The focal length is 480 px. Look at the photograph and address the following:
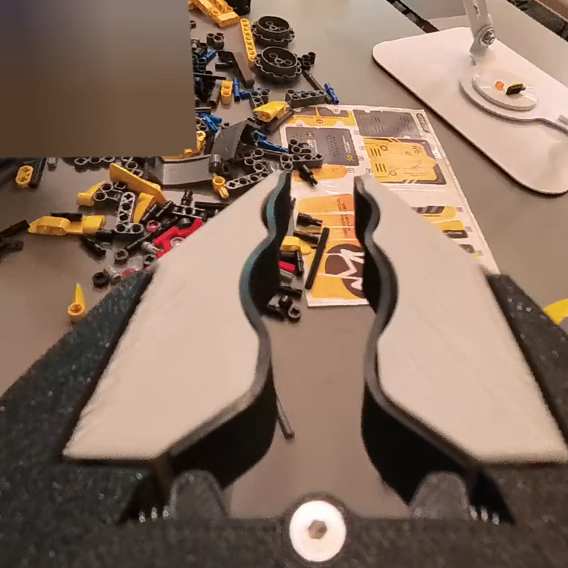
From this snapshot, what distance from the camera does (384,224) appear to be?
0.108m

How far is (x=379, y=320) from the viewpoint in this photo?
0.097 metres

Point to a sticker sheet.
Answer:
(385, 173)

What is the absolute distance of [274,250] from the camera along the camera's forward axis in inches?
4.10

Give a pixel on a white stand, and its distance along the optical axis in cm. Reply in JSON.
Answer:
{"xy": [500, 98], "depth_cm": 39.3}

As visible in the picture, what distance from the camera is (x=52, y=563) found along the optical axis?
0.058 meters

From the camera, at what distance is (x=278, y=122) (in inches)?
13.79

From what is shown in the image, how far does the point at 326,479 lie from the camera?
22.2 cm
